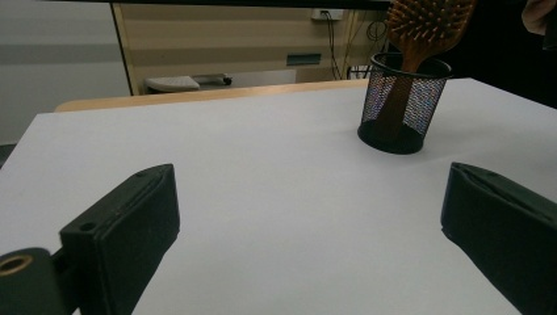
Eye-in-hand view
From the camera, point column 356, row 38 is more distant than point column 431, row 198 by 137 cm.
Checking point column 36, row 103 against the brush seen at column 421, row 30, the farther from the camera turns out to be point column 36, row 103.
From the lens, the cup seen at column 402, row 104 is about 31 cm away.
